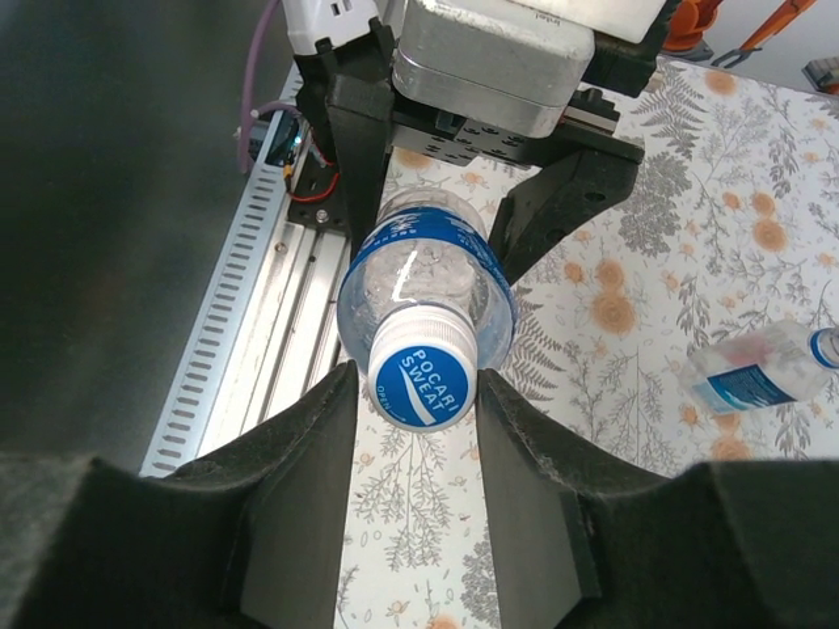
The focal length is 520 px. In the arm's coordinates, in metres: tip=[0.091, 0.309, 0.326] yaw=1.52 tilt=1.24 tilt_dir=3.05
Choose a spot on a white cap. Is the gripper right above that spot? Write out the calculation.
White cap: pixel (424, 354)
Where the gripper would land: (416, 378)
Offset right in the image ~ 0.000 m
Offset up in the image ~ 0.002 m
Image right, in the arm's axes = (cos(yaw), sin(yaw)) = (cos(1.52), sin(1.52)) = (0.051, 0.999)
Image up, in the arm's axes = (-sin(yaw), cos(yaw)) = (-0.999, 0.051)
Move = offset right * image right + offset up * image up = 0.000 * (0.051, 0.999) + 0.002 * (-0.999, 0.051) = (-0.002, 0.000) m
Target = tip + move = (0.091, 0.309) + (-0.002, 0.000) = (0.089, 0.309) m
Distance to move = sqrt((-0.002)**2 + 0.000**2) = 0.002 m
Lined up (within 0.02 m)? 0.002 < 0.02, so yes
